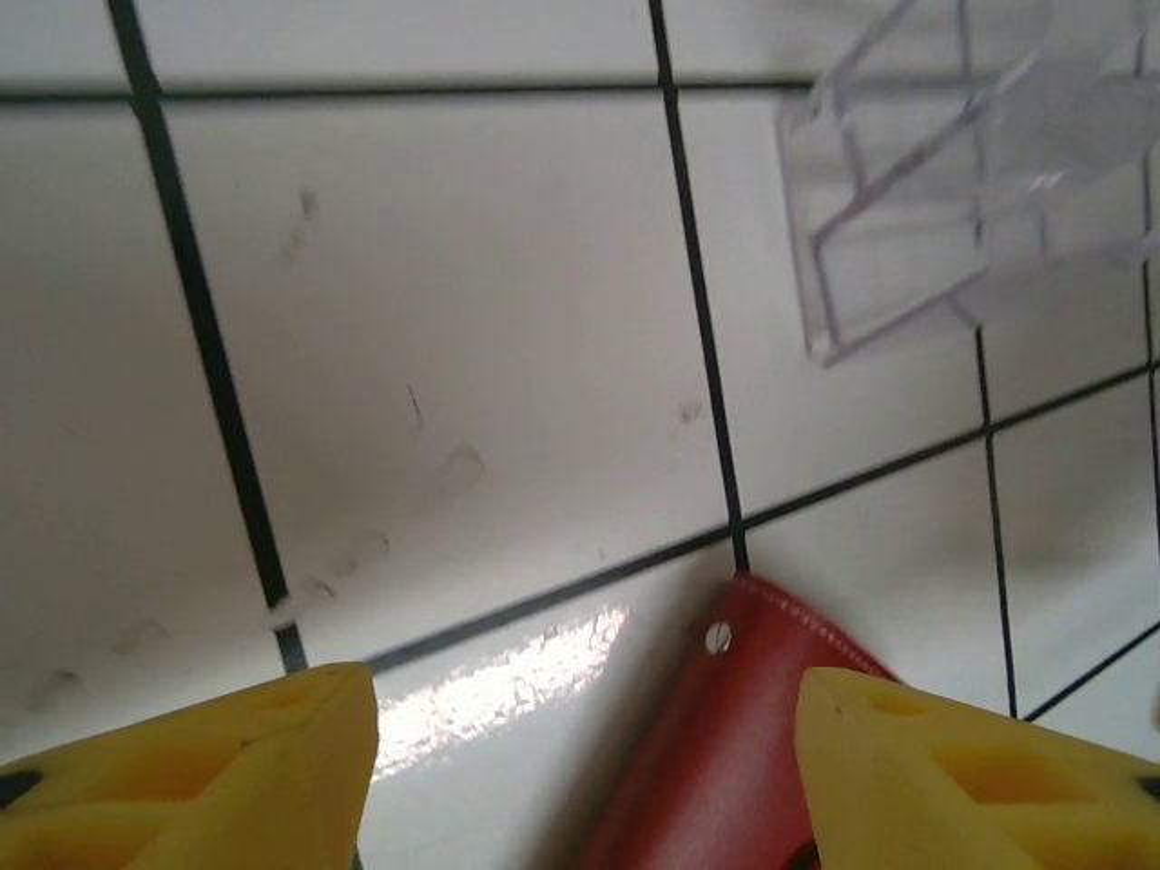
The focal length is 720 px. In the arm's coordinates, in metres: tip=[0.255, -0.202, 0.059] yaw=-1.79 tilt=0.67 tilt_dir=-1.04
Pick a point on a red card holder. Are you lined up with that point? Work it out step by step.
Red card holder: pixel (711, 796)
Spot straight below the gripper: (454, 612)
Error right in the picture: about 0.047 m
Error up in the picture: about -0.039 m
Picture right, in the arm's axes = (cos(yaw), sin(yaw)) = (cos(-1.79), sin(-1.79)) = (-0.217, -0.976)
Picture up, in the arm's axes = (-sin(yaw), cos(yaw)) = (0.976, -0.217)
Move = error right * picture right + error up * picture up = 0.047 * (-0.217, -0.976) + (-0.039) * (0.976, -0.217) = (-0.048, -0.037) m
New position = tip + move = (0.255, -0.202) + (-0.048, -0.037) = (0.207, -0.239) m
Length of the move = sqrt((-0.048)^2 + (-0.037)^2) = 0.061 m
Lined up (within 0.02 m)? 0.061 >= 0.02, so no
